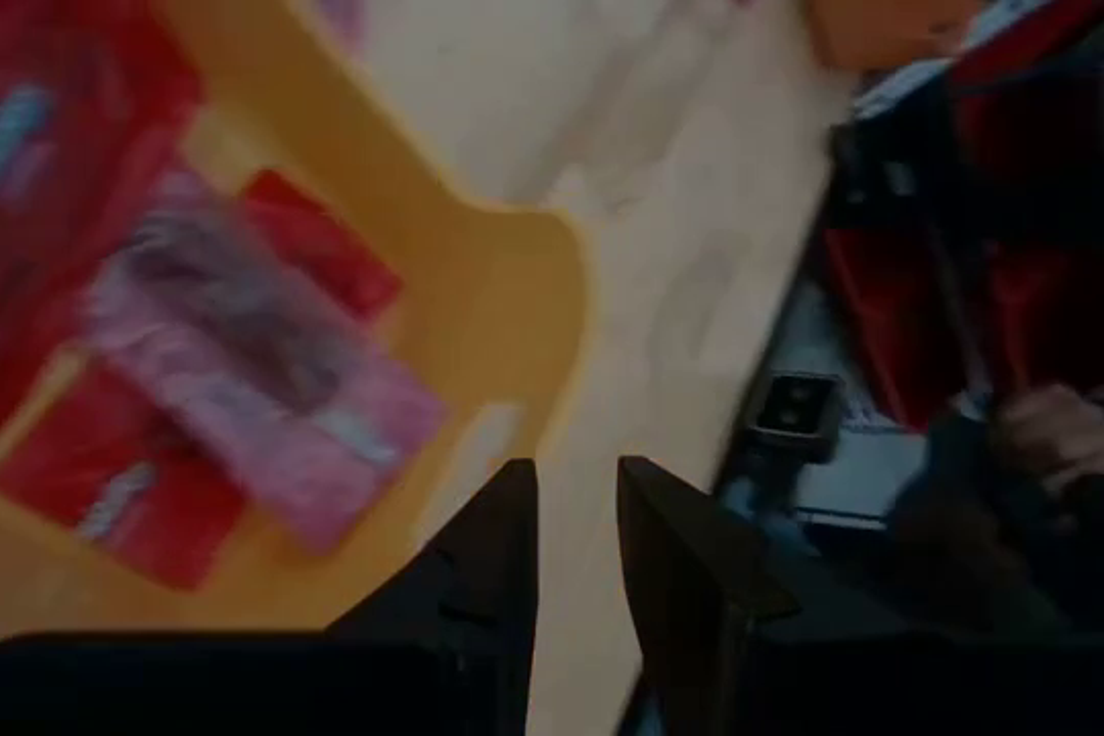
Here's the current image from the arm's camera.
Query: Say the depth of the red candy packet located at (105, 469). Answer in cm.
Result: Roughly 16.3 centimetres from the viewpoint.
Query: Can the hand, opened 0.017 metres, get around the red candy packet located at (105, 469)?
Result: no
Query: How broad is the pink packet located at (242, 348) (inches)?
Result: 2.0 inches
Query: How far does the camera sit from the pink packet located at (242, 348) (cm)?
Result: Somewhere near 17.6 centimetres.
